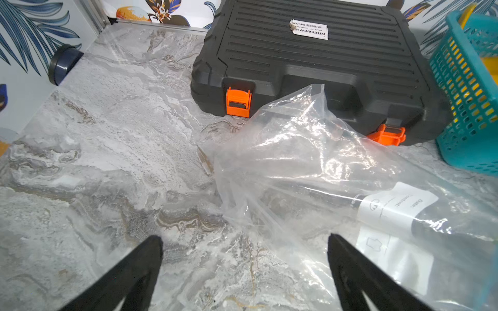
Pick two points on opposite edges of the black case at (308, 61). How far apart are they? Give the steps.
Actual span ≈ 34.7 cm
Opposite edges: (203, 45), (435, 82)
Apparent span = √((435 - 203)² + (82 - 45)²) = 235 px
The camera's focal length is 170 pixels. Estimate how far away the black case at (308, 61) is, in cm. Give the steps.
Depth = focal length × actual span / apparent span = 170 × 34.7 / 235 = 25.1 cm
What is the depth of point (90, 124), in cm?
28.1
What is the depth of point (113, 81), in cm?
32.5
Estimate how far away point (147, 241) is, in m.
0.088
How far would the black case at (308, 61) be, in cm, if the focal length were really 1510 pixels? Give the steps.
Depth = focal length × actual span / apparent span = 1510 × 34.7 / 235 = 223.0 cm
